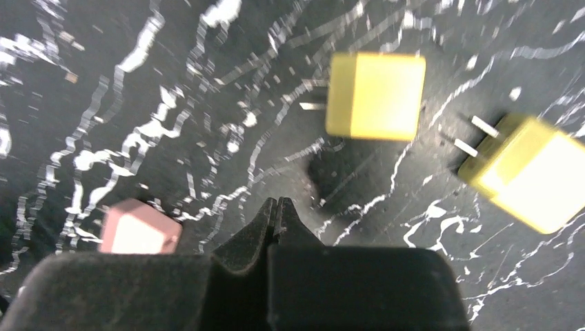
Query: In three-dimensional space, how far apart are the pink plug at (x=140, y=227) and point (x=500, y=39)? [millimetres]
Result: 239 mm
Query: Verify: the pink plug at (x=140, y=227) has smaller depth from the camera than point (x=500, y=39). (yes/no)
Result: No
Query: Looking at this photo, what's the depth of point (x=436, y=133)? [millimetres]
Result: 165 mm
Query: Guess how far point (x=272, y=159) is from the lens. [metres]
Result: 0.193 m
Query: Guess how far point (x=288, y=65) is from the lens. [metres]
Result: 0.178 m
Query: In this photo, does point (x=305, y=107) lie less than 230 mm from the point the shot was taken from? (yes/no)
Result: Yes
